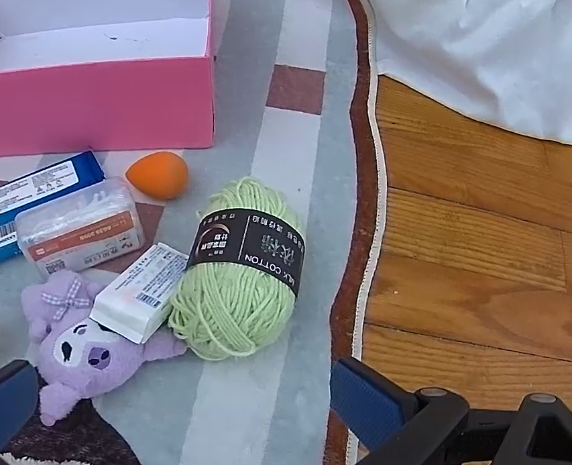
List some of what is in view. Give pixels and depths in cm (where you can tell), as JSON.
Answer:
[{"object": "blue wipes pack", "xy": [26, 204]}, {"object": "clear swab case", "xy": [83, 229]}, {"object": "wooden floor", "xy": [524, 293], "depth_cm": 41.3}, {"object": "purple plush", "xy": [88, 353], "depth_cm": 30.4}, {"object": "empty pink box", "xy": [68, 105], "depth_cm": 37.4}, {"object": "orange sponge", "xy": [159, 176], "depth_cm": 38.8}]

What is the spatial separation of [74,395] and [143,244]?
13.5 centimetres

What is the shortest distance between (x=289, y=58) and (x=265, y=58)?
0.026 m

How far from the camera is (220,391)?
0.336 metres

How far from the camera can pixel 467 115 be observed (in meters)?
0.517

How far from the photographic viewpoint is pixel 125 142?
0.423 metres

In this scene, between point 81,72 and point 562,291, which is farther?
point 562,291

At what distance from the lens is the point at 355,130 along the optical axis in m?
0.479

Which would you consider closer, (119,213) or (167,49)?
(119,213)

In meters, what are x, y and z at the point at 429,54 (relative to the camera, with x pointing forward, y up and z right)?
(0.490, 0.185, 0.157)

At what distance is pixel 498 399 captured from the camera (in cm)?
36.1

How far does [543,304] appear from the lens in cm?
41.0

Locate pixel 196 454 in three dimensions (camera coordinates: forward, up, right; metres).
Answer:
(0.312, -0.150, -0.056)

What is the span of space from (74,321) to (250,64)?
33.3cm

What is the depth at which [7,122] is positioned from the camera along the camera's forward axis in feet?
1.244

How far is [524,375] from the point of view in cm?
37.3

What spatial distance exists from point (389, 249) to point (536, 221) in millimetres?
173
